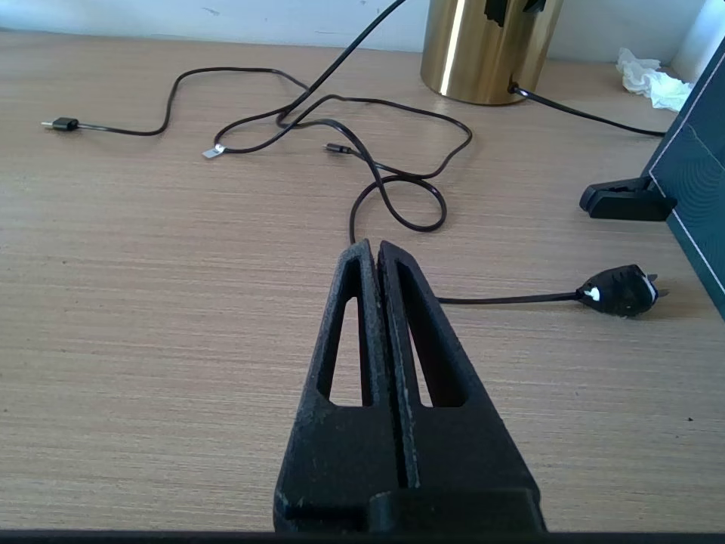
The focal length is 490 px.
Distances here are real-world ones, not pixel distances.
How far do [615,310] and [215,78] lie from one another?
41.8 cm

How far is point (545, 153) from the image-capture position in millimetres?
439

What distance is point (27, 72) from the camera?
1.562 feet

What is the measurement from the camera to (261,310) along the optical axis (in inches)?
11.85

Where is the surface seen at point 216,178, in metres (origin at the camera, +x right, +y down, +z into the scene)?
(-0.117, -0.074, 0.385)

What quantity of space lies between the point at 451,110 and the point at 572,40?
0.192 metres

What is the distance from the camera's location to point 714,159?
0.350m

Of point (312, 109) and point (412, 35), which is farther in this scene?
point (412, 35)

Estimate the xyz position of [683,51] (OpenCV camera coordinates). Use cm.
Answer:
(34.7, -24.0, 55.2)

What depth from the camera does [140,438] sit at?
24.1 centimetres

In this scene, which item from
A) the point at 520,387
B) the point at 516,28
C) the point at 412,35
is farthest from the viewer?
the point at 412,35

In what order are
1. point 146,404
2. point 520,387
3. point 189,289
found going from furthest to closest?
point 189,289
point 520,387
point 146,404

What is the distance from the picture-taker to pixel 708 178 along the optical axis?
35.4 centimetres

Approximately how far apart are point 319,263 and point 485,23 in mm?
270

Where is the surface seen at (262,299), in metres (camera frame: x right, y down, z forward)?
(-0.064, 0.017, 0.307)

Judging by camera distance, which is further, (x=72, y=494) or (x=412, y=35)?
(x=412, y=35)

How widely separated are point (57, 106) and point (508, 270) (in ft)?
1.393

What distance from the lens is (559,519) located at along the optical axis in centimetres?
23.5

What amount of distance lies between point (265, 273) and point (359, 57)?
1.082ft

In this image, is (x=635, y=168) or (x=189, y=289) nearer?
(x=189, y=289)

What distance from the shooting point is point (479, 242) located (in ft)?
1.178

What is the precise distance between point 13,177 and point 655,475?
471 millimetres

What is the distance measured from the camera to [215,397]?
0.850 feet
